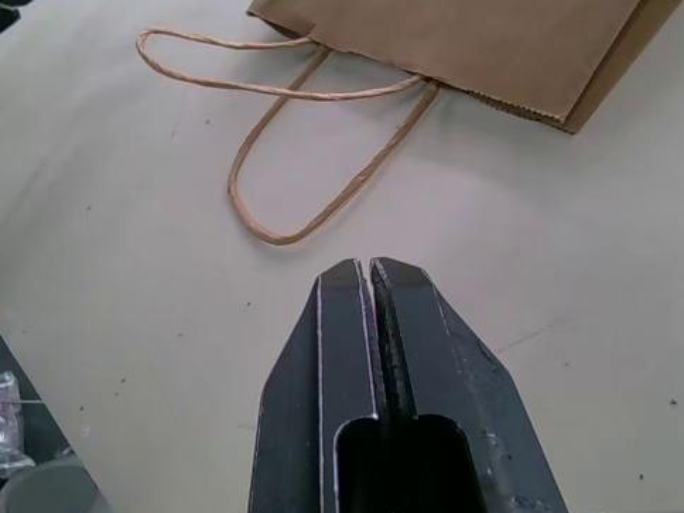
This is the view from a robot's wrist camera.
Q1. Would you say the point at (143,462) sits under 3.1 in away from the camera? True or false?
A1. false

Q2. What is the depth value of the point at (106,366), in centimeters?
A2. 22.5

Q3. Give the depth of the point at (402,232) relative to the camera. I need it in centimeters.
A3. 18.7

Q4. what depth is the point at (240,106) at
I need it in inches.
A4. 10.3

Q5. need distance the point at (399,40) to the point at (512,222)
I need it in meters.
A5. 0.098

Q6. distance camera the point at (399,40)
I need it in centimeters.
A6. 22.4

